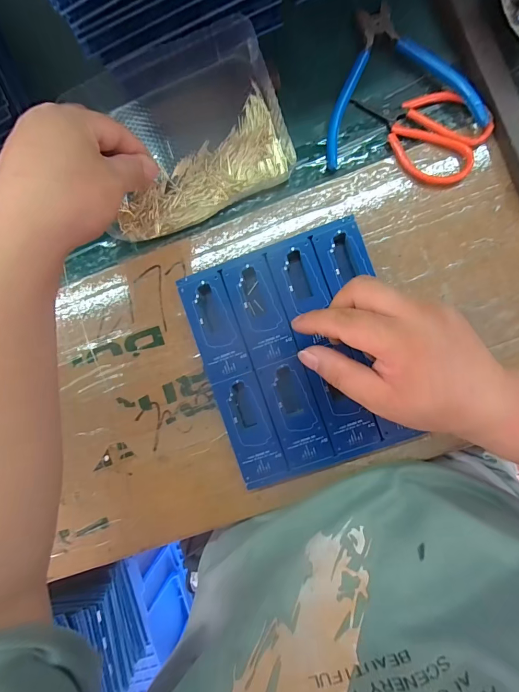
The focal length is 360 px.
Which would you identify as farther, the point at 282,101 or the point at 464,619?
the point at 282,101

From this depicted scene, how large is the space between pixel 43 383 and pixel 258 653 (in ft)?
0.697

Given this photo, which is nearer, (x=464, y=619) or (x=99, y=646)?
(x=464, y=619)

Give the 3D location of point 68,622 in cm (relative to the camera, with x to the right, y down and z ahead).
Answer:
(-26.2, 37.8, 48.7)

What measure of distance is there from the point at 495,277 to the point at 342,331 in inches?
7.03

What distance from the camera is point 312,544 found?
26.3 centimetres

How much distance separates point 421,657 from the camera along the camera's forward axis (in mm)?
209

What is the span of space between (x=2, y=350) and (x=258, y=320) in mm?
181

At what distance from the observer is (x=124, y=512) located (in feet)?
1.110

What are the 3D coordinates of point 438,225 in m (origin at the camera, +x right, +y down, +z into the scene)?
(0.156, -0.105, 0.315)

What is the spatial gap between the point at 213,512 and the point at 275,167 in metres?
0.318

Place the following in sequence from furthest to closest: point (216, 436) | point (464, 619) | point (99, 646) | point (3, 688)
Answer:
point (99, 646) > point (216, 436) > point (464, 619) > point (3, 688)

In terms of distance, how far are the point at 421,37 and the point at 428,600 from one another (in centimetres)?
44.7

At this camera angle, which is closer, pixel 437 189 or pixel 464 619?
pixel 464 619

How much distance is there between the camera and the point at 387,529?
0.270m

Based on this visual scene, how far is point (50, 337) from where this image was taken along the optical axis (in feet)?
0.773

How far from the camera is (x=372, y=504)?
0.929ft

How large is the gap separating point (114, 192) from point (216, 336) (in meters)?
0.132

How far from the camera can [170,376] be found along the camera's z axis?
33.5cm

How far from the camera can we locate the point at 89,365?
13.38 inches

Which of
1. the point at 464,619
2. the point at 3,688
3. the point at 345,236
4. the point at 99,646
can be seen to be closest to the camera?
the point at 3,688

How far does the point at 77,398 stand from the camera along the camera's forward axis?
0.339 metres

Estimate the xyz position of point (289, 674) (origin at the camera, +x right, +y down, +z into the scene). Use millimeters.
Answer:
(17, 192, 208)
